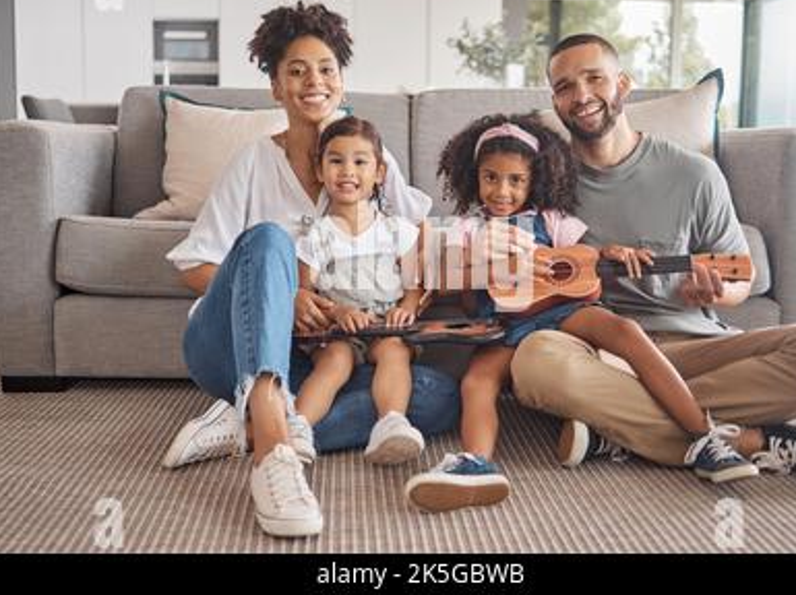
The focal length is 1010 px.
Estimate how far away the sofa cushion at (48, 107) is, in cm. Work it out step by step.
Edges: (21, 106), (72, 111)
Physical size ≈ 16.1 cm
Apparent size = √((72 - 21)² + (111 - 106)²) = 51 px
Depth = focal length · physical size / apparent size = 1010 · 16.1 / 51 = 318.8 cm
